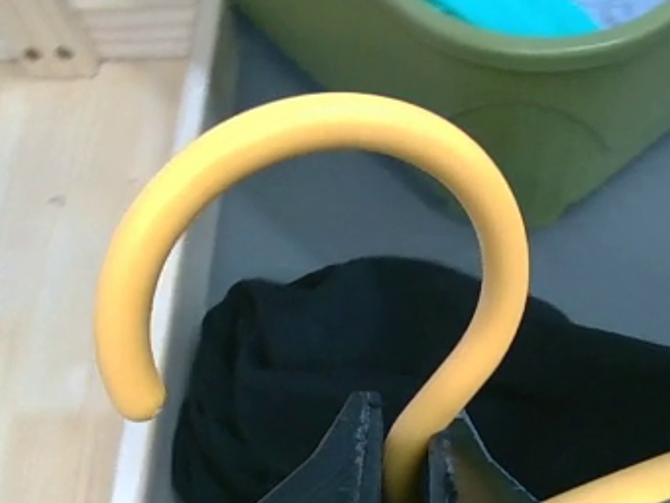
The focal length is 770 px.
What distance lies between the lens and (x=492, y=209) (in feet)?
0.338

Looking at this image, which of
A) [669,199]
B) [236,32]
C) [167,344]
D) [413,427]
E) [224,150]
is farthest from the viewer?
[236,32]

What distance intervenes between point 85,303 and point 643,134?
331 millimetres

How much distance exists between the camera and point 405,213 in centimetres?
47.4

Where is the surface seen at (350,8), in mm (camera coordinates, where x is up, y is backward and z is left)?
(115, -376, -8)

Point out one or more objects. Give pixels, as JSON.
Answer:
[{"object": "thin orange plastic hanger", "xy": [333, 126]}]

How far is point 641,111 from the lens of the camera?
14.93 inches

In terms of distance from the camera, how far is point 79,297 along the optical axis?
458 mm

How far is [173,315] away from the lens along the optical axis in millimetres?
399

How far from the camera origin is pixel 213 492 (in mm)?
352

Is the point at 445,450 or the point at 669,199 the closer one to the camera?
the point at 445,450

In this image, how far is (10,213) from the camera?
1.628ft

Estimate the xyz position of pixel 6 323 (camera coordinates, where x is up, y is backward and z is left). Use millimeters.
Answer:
(-42, -454, 187)

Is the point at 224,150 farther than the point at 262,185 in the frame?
No

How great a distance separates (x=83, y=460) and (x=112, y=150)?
20.7cm

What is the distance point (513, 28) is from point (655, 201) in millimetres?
145

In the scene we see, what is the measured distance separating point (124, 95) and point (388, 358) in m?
0.296

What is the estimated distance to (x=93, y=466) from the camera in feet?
1.320
